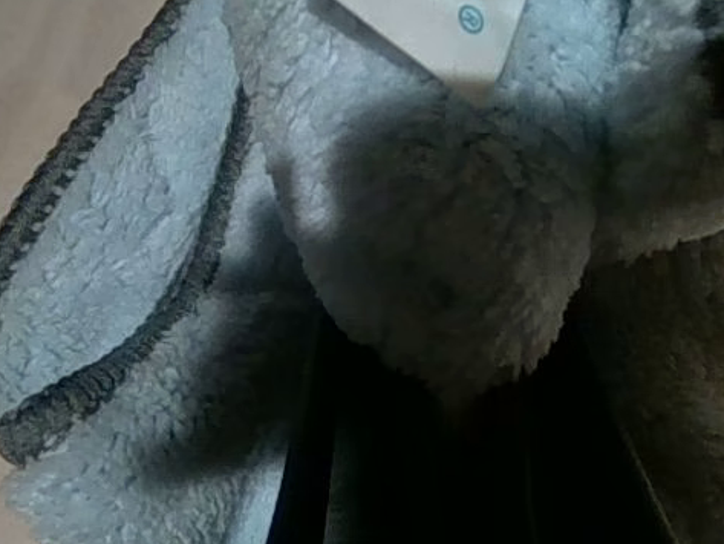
Is the surface at 75,2 farther from the camera than the surface at 61,268, or is it the other way around? Format: JSON
Answer: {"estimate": "surface at 75,2"}
How far is the surface at 251,196 from me, looking through this camera (centimeters)? Format: JSON
Answer: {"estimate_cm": 11.7}
What is the Euclidean distance between the surface at 202,120 and the surface at 251,196 (centimeters)? Format: JSON
Answer: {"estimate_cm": 1.2}
Checking: how far is the surface at 202,120 from my camera right now (centimeters)? Format: JSON
Answer: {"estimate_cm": 12.0}
Tell me the distance between the camera and the surface at 6,95. Report lengths in centimeters. Format: JSON
Answer: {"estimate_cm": 14.5}
Depth reading at the surface at 192,166 (centimeters)? Format: JSON
Answer: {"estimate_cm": 12.0}
